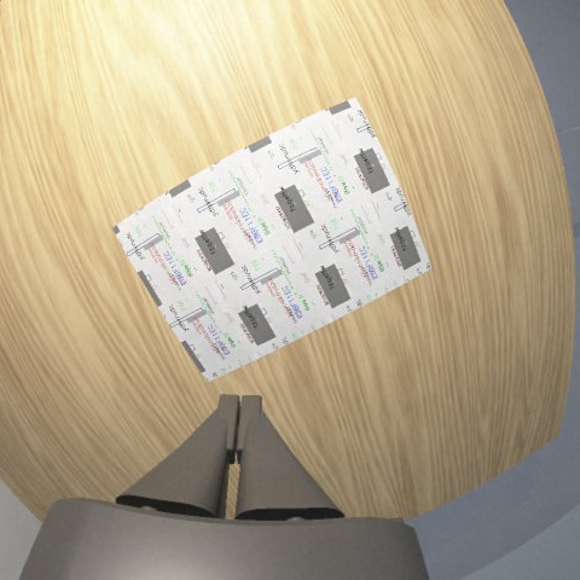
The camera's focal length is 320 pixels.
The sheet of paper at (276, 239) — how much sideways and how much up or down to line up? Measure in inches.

right 0.7, up 0.2

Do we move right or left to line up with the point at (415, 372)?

right

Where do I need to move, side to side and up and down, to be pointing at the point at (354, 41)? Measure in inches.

right 4.1, up 9.0

